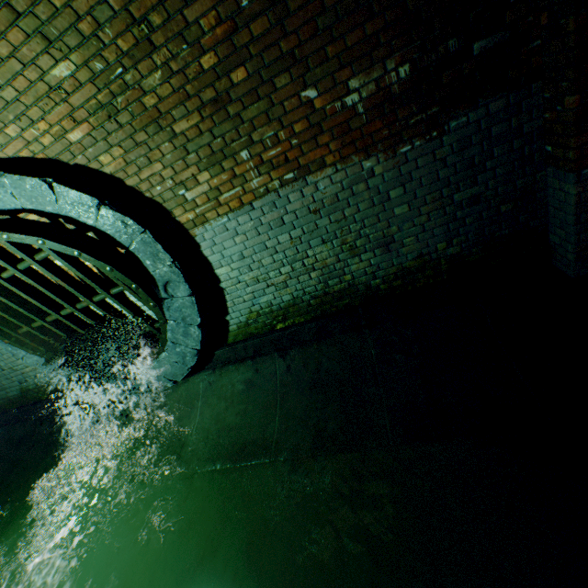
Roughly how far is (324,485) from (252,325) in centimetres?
206

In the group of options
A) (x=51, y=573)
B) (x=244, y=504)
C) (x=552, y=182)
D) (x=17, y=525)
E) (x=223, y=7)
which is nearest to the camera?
(x=223, y=7)

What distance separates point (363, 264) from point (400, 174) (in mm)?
1005

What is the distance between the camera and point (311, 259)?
134 inches

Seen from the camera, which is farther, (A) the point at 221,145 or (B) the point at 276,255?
(B) the point at 276,255

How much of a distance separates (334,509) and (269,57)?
3828 millimetres

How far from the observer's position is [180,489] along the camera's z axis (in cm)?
345

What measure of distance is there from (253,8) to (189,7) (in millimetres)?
449

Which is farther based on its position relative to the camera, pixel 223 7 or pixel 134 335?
pixel 134 335

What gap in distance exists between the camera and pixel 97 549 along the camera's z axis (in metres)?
3.26

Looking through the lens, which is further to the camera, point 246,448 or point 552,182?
point 246,448

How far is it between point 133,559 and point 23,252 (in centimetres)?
337

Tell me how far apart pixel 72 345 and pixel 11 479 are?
2.74 m

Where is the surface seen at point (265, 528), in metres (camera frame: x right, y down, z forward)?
(-0.26, 2.15, 2.69)

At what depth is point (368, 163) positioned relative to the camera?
2803 mm

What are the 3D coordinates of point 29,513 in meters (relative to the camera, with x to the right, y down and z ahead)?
(-3.80, 3.16, 4.23)

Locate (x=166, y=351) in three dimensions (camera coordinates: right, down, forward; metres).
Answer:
(-1.77, 0.80, 4.08)

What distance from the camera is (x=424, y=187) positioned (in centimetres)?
287

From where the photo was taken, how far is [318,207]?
3.08 metres

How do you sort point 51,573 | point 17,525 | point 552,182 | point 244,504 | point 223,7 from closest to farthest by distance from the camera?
1. point 223,7
2. point 552,182
3. point 244,504
4. point 51,573
5. point 17,525

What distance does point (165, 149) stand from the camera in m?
2.85

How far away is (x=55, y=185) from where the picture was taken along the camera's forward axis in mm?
2840

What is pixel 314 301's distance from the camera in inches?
147
